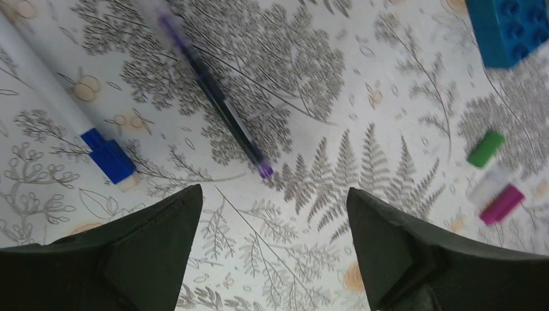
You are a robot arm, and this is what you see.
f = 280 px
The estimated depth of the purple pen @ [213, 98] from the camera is 16.5 cm.
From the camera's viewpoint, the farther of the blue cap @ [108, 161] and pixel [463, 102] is pixel [463, 102].
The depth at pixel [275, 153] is 19.1 cm.
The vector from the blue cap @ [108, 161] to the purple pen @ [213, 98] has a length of 7.0 cm.
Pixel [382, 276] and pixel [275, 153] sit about 11.1 cm from each other.
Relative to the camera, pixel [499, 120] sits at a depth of 22.5 cm.
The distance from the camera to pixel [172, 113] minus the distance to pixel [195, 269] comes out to -4.2 cm.
